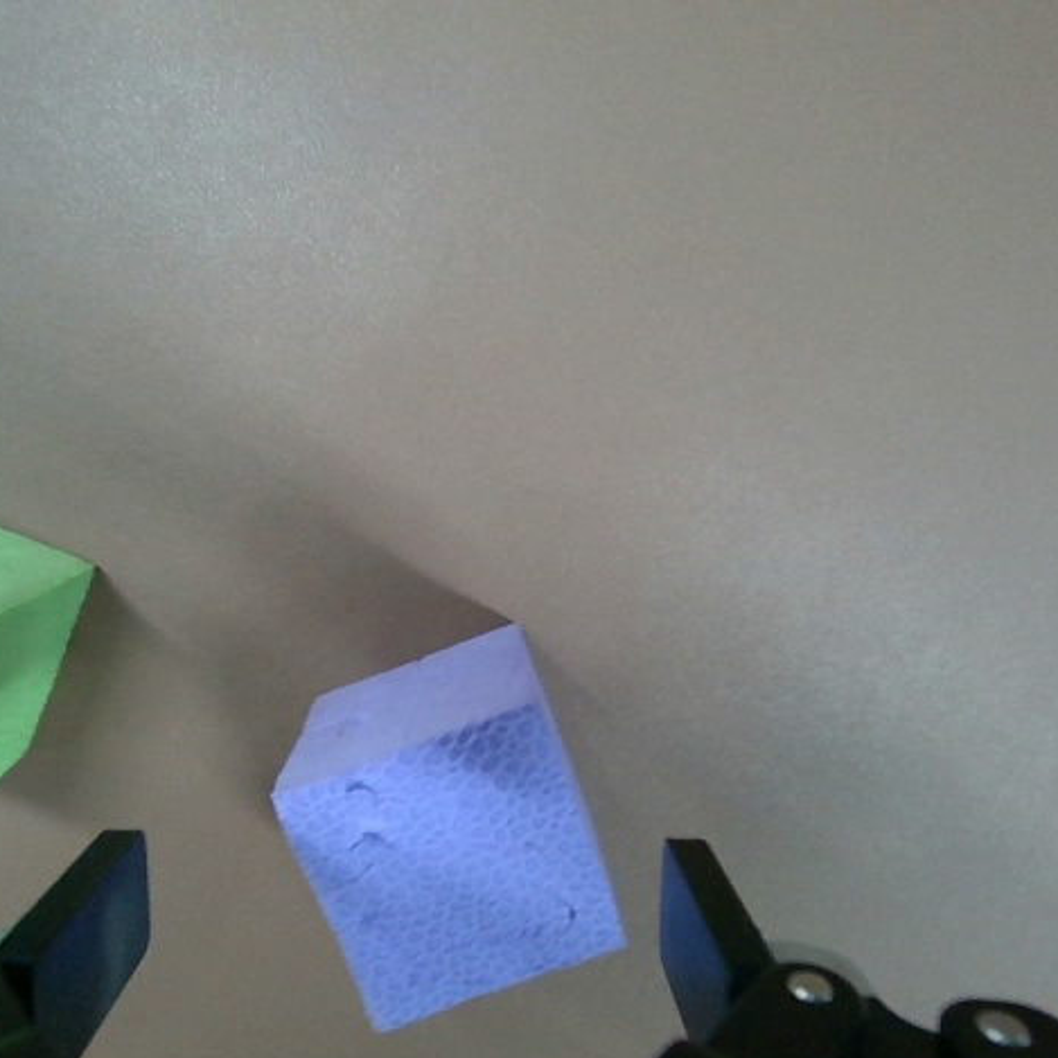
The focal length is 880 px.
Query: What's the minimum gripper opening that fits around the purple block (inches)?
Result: Roughly 2.3 in.
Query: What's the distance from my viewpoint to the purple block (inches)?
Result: Roughly 6.9 in.
